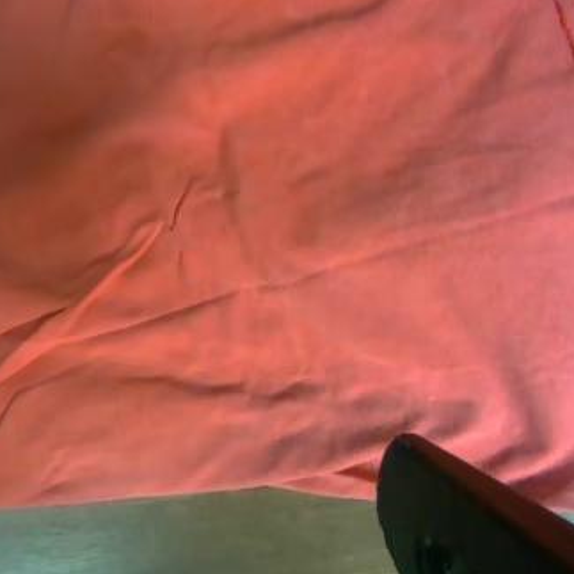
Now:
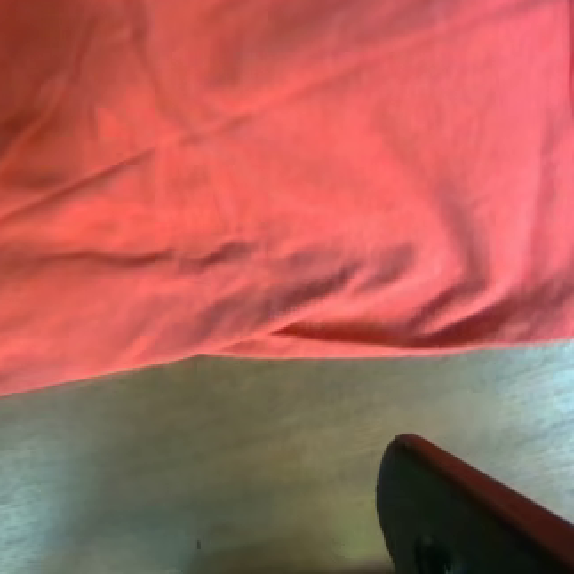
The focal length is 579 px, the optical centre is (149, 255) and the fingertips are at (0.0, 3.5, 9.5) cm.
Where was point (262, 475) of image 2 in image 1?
out of view
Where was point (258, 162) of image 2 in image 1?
[329, 313]
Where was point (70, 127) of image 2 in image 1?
[160, 266]
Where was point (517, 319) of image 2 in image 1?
out of view
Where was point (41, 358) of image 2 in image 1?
[112, 472]
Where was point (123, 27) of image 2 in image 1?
[217, 188]
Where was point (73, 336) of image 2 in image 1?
[145, 455]
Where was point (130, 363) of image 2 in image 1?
[197, 487]
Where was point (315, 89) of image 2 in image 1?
[386, 256]
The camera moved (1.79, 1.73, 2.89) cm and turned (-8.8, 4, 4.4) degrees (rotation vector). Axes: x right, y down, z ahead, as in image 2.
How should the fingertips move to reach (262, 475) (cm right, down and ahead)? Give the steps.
Match in image 1: out of view, so can't triangulate
Estimated depth ~ 26.2 cm
Right of the camera = (x - centre x) * depth / focal length = (262 - 149) * 26.2 / 579 = 5.1 cm
Down from the camera = (y - centre y) * depth / focal length = (475 - 255) * 26.2 / 579 = 10.0 cm
Offset = (right, down, depth) - fingertips = (5.1, 10.0, 26.2) - (0.0, 3.5, 9.5) = (5.1, 6.5, 16.7) cm
Would closing now pinch that exact spot? no
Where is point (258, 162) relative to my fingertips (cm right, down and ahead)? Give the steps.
Match in image 1: (329, 313)
Lens distortion: small
Without the rotation = (329, 313) rotated by (8.8, -4, -4.4) degrees = (286, 211)
Shift in y = 211 - 162 = 49 px
Pixels from centre = 211 - 255 = -44 px
Depth = (focal length * move down - pixels from centre * move ahead) / shift = (579 * 1.73 - (-44) * 2.89) / 49 = (1001.67 - (-127.16)) / 49 = 1128.83 / 49 = 23.0 cm
Right of the camera = (x - centre x) * depth / focal length = (258 - 149) * 23.0 / 579 = 4.3 cm
Down from the camera = (y - centre y) * depth / focal length = (162 - 255) * 23.0 / 579 = -3.7 cm
Offset = (right, down, depth) - fingertips = (4.3, -3.7, 23.0) - (0.0, 3.5, 9.5) = (4.3, -7.2, 13.5) cm
Would closing now pinch that exact spot? no
